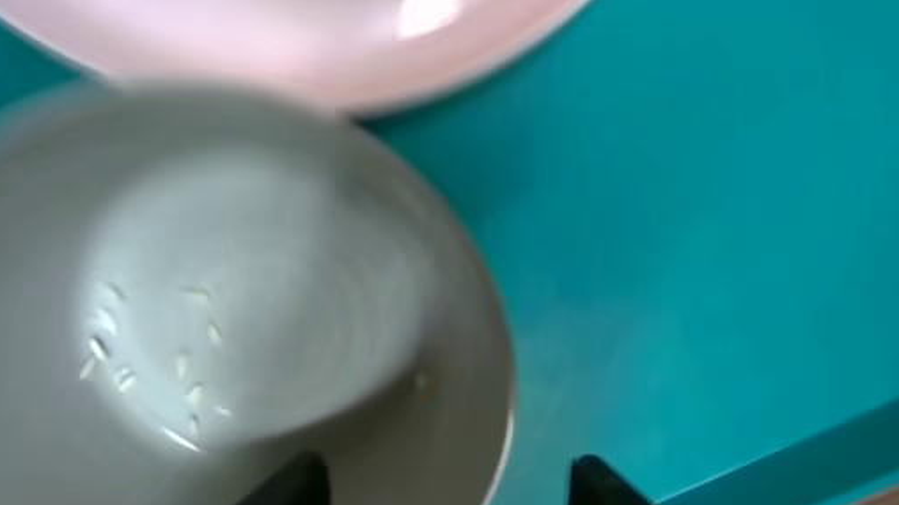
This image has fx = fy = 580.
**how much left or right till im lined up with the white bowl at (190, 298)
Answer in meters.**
Left 0.059 meters.

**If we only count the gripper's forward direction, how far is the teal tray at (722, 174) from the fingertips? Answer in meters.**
0.083 meters.

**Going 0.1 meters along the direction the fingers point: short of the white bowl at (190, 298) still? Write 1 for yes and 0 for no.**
0

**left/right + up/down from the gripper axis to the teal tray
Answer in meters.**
Right 0.075 meters, up 0.028 meters.

